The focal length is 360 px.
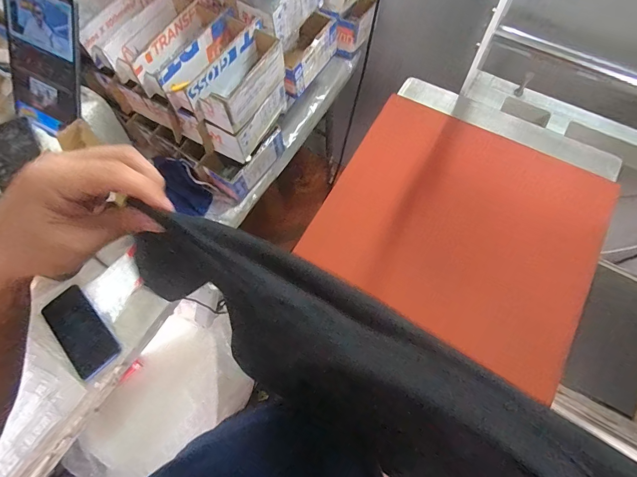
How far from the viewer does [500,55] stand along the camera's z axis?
2.850ft

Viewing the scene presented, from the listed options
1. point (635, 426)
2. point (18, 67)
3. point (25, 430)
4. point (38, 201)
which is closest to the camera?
point (38, 201)

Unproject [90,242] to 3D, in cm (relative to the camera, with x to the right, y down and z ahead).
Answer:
(-16.0, 0.3, 25.2)

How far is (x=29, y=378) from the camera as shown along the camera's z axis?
0.614 metres

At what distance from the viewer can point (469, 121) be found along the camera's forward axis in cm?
64.5

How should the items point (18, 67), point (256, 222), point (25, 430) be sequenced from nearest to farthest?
point (25, 430), point (18, 67), point (256, 222)

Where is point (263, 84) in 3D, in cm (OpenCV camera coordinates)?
(-9.0, -25.5, 59.1)

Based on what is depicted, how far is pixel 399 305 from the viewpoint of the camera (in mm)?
511

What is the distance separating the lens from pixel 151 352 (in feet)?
3.314

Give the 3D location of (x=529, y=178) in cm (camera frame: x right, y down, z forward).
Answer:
(35.6, -10.2, 60.4)

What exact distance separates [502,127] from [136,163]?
2.039 ft

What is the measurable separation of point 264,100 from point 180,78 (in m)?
0.139

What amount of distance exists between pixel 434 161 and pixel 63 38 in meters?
0.651

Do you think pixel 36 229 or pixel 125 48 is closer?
pixel 36 229

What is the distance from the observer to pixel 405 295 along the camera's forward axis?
0.520 m

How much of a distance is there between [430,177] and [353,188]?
0.134m

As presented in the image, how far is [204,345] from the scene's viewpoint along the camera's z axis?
0.976 metres

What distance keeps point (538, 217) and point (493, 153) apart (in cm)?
13.4

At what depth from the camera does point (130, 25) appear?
0.605 meters

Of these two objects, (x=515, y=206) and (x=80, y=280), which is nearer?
(x=515, y=206)

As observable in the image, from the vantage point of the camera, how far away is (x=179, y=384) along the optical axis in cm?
95.8

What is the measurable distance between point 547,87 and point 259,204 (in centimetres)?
102.7

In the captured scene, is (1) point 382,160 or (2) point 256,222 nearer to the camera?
(1) point 382,160
